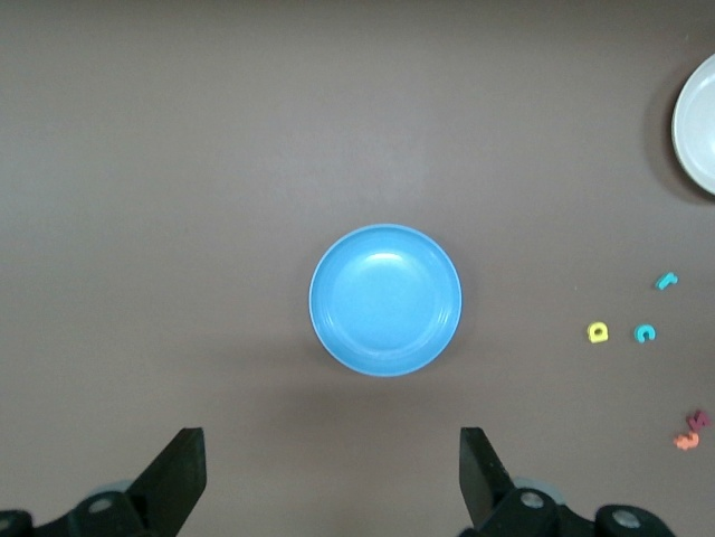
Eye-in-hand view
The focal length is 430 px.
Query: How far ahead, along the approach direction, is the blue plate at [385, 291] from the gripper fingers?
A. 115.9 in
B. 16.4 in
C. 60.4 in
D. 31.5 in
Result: B
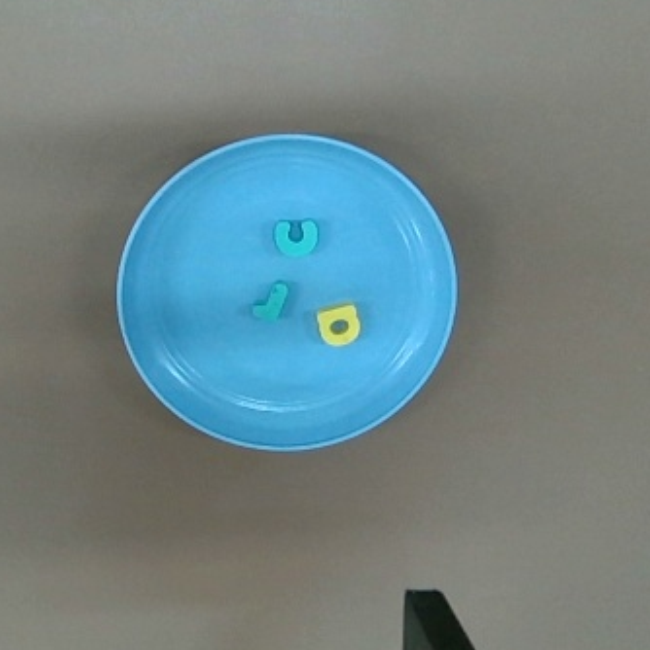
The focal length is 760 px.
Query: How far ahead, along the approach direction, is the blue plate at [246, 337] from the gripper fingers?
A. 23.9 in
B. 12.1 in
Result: B
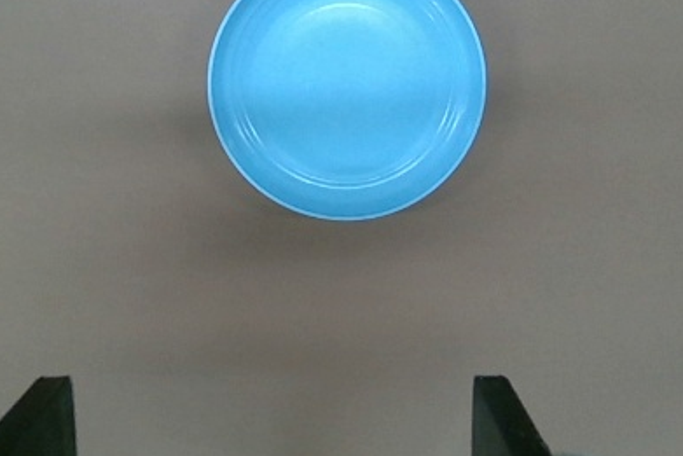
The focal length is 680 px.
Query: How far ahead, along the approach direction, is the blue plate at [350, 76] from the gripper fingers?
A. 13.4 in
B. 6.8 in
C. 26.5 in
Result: A
